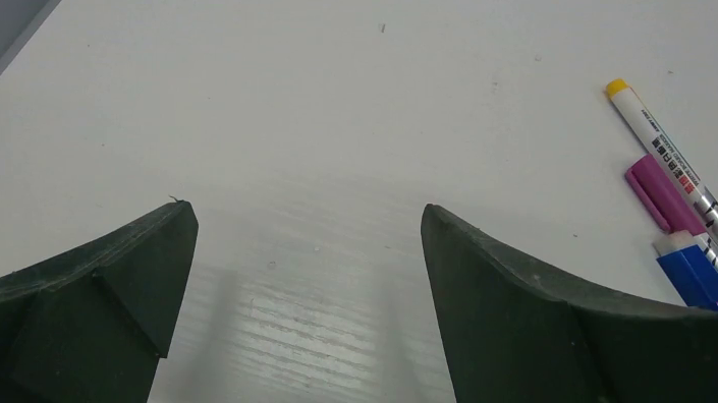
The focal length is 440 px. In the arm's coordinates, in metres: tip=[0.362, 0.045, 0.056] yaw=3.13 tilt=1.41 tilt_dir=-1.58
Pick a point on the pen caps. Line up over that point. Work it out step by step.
Pen caps: pixel (659, 194)
Where the gripper would land: (309, 260)
Offset right in the image ~ 0.163 m
Offset up in the image ~ 0.031 m
Image right, in the arm's axes = (cos(yaw), sin(yaw)) = (cos(3.13), sin(3.13)) = (-1.000, 0.012)
Image up, in the arm's axes = (-sin(yaw), cos(yaw)) = (-0.012, -1.000)
Move = offset right * image right + offset up * image up = 0.163 * (-1.000, 0.012) + 0.031 * (-0.012, -1.000) = (-0.163, -0.029) m
New position = tip + move = (0.362, 0.045) + (-0.163, -0.029) = (0.199, 0.016) m
Length of the move = sqrt((-0.163)**2 + (-0.029)**2) = 0.166 m
Lined up before moving (within 0.02 m)? 0.166 >= 0.02, so no
